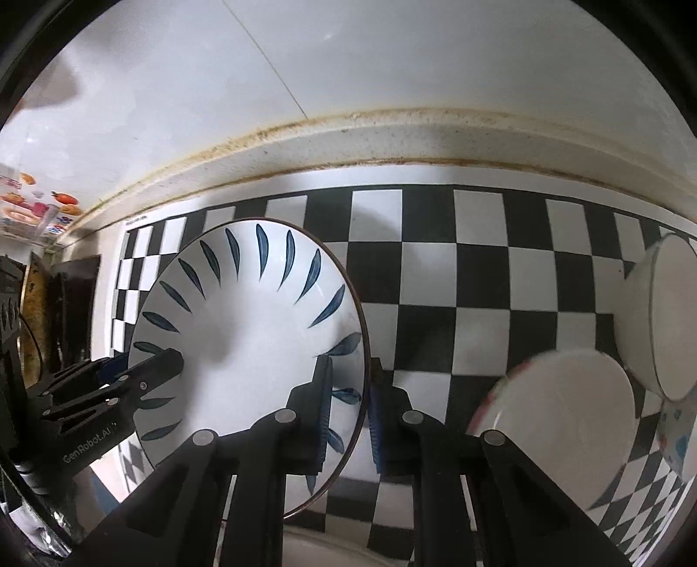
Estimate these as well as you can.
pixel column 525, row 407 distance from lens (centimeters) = 13.3
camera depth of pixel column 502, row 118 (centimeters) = 12.6
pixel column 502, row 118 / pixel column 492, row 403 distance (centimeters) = 18.5
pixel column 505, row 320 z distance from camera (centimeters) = 14.8
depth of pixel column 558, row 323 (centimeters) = 13.6
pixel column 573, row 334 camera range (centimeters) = 13.1
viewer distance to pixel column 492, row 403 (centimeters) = 14.2
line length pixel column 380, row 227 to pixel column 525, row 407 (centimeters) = 15.6
